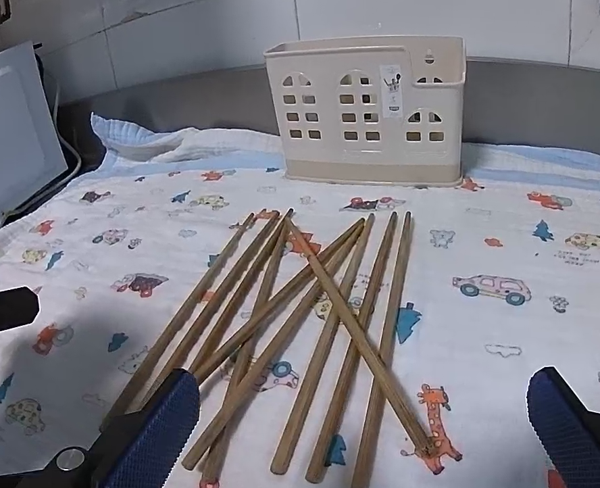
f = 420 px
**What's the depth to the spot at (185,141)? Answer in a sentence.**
The depth of the spot at (185,141) is 0.561 m.

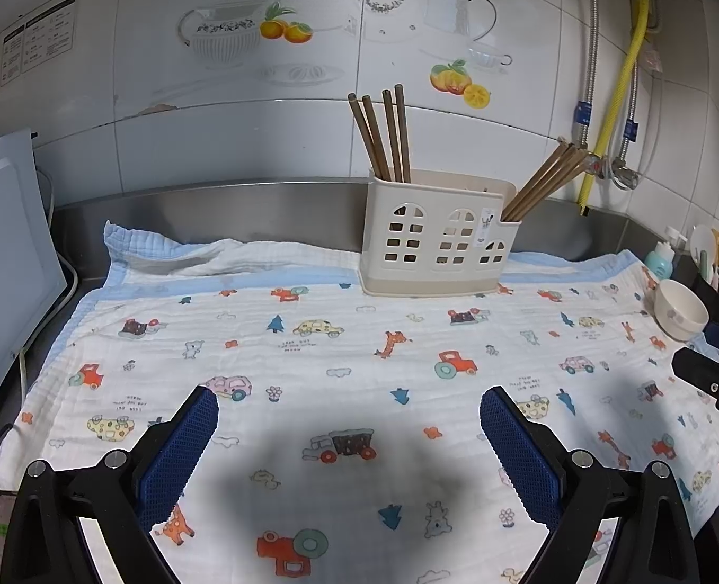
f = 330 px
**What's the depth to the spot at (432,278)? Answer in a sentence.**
The depth of the spot at (432,278) is 0.389 m.

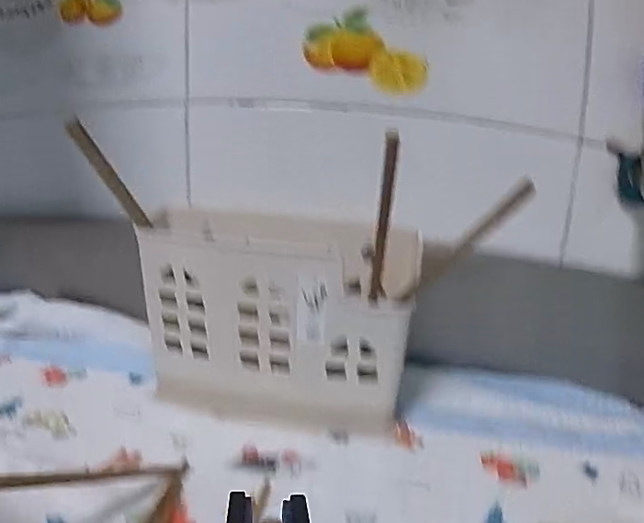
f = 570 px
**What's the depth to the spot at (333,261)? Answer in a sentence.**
The depth of the spot at (333,261) is 0.352 m.

